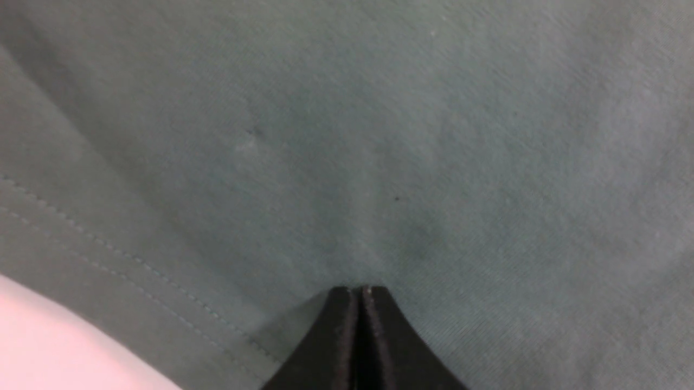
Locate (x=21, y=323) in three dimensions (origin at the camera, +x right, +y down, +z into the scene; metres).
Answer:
(-0.082, 0.031, 0.122)

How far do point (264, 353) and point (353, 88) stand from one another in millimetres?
65

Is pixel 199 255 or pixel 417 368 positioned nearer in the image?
pixel 417 368

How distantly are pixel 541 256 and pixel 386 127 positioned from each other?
1.77 inches

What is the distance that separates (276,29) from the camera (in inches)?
4.00

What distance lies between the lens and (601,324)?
113 mm

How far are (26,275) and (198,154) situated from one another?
1.96 inches

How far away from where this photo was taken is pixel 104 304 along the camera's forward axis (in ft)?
0.376

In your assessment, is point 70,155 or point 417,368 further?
point 70,155

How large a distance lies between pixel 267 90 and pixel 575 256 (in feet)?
0.251

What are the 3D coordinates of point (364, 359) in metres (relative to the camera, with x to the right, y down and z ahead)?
(0.003, 0.033, 0.103)

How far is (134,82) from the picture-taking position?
4.15 inches

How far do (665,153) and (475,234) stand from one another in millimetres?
42

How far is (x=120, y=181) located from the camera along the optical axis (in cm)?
11.1

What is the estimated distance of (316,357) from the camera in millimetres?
83

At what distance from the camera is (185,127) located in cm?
10.6

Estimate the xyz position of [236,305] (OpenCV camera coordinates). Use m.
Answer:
(-0.027, 0.025, 0.116)

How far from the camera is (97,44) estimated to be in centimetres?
10.3

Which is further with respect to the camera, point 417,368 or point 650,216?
point 650,216

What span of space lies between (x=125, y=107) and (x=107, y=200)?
0.87 inches

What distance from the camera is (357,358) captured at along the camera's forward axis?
103 millimetres
